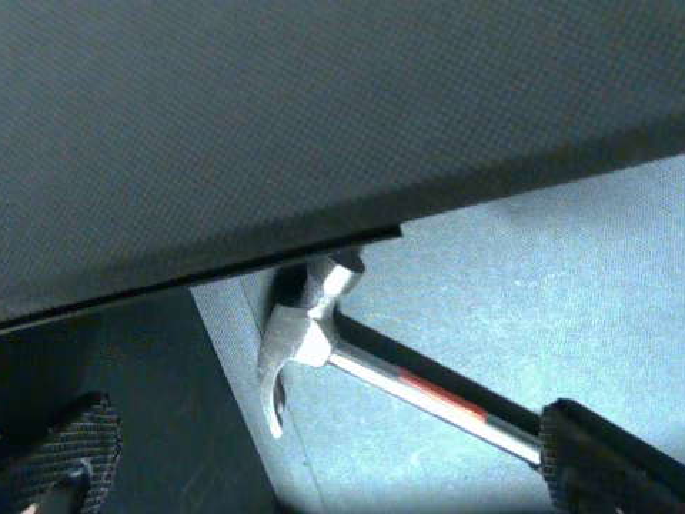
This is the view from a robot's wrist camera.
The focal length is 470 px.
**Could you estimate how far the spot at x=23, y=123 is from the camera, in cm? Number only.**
7.1

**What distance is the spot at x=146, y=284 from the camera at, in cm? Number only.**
6.8

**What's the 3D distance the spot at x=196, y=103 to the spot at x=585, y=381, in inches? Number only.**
5.9

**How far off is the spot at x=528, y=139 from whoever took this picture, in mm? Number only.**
58

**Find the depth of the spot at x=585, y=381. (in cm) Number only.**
15.7

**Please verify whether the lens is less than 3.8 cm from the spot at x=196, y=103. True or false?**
false

